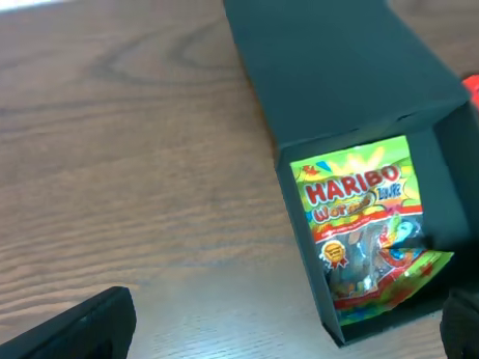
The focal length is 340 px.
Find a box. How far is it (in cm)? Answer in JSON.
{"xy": [356, 87], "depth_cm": 34.1}
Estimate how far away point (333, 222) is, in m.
0.353
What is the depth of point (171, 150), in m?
0.380
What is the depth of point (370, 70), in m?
0.355
